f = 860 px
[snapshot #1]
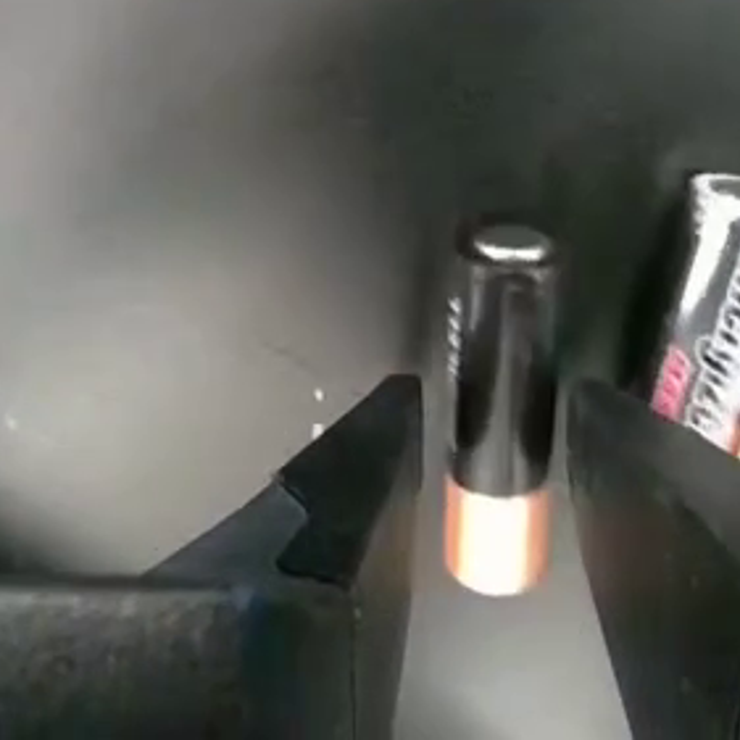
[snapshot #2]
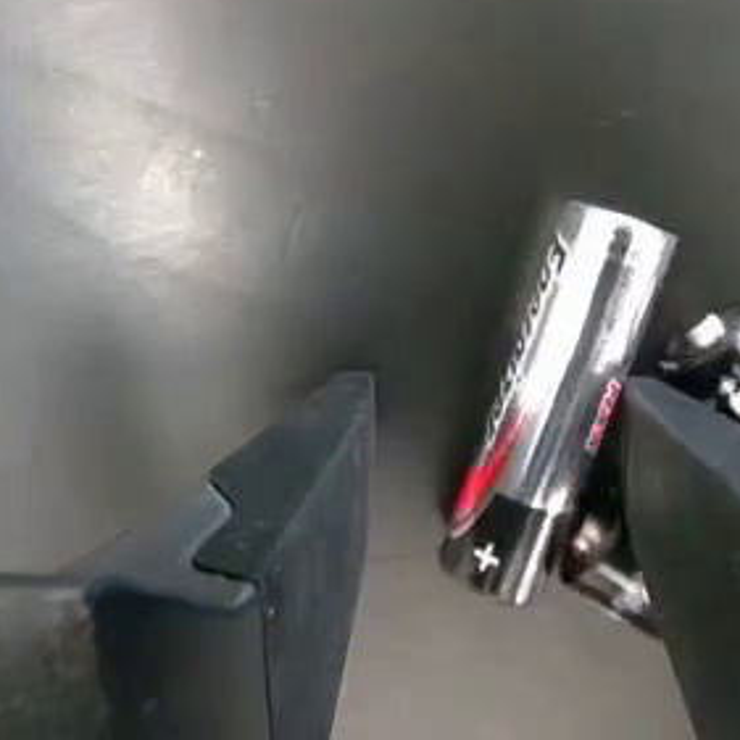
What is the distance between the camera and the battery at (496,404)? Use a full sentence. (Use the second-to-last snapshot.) The distance from the camera to the battery at (496,404) is 103 millimetres.
